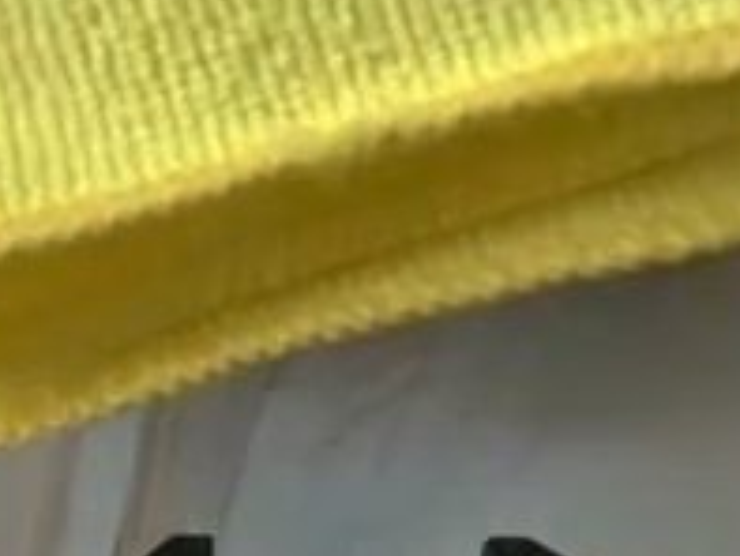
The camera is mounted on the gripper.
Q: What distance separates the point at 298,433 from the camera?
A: around 13.5 cm
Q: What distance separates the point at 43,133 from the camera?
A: around 10.3 cm
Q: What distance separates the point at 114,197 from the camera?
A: around 10.1 cm
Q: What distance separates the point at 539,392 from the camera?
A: around 13.2 cm
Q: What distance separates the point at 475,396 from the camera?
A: around 13.3 cm
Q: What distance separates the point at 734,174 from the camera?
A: around 10.6 cm
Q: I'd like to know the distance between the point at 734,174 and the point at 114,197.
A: around 5.2 cm
